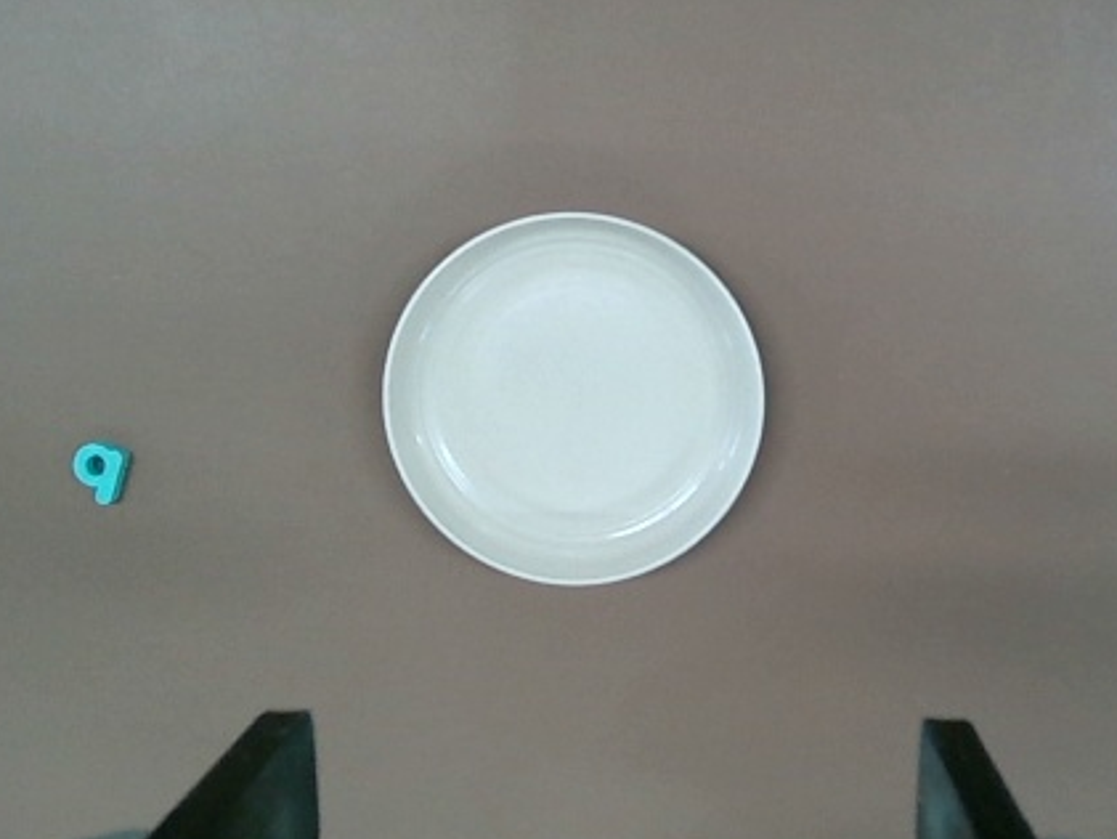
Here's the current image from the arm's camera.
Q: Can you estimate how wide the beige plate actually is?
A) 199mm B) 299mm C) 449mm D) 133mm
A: A
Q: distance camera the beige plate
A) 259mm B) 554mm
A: B
